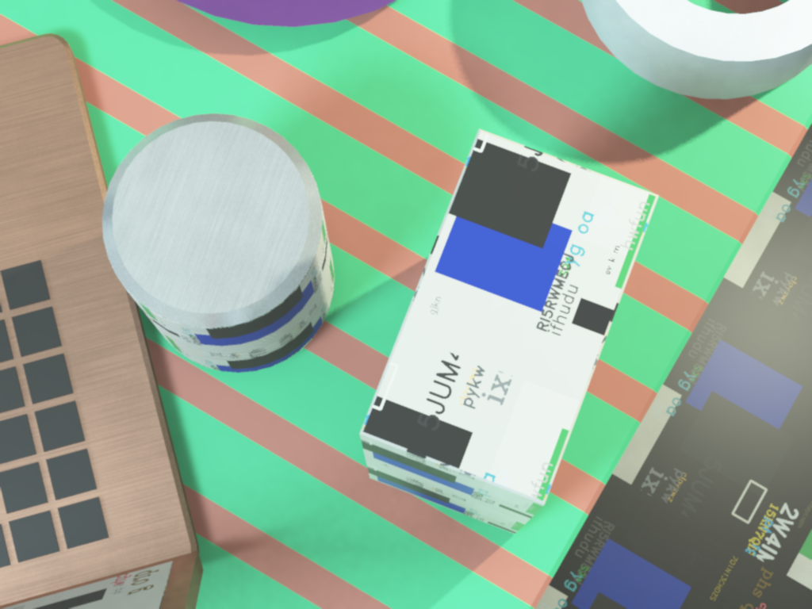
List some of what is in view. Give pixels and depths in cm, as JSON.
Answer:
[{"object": "box", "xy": [503, 332], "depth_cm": 55.2}]

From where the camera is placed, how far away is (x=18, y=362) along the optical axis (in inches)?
27.27

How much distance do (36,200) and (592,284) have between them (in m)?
0.253

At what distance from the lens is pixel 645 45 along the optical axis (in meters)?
0.693

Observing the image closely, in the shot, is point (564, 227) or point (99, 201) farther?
point (99, 201)

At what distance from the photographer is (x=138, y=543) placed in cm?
68.0

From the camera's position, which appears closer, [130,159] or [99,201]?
[130,159]

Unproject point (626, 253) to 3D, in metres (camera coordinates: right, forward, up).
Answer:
(0.068, 0.557, 0.016)

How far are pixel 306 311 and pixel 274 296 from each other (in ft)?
0.168

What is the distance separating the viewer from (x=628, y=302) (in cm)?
70.9

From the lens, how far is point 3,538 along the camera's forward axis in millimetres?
679

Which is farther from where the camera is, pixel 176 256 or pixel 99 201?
pixel 99 201

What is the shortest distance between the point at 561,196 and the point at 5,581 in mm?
269

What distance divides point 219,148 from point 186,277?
4.5 centimetres

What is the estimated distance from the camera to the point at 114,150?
0.721 meters

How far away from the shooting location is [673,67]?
0.699 meters

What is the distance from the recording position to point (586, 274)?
55.6cm

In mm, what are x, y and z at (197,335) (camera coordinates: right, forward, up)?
(-71, 617, -10)
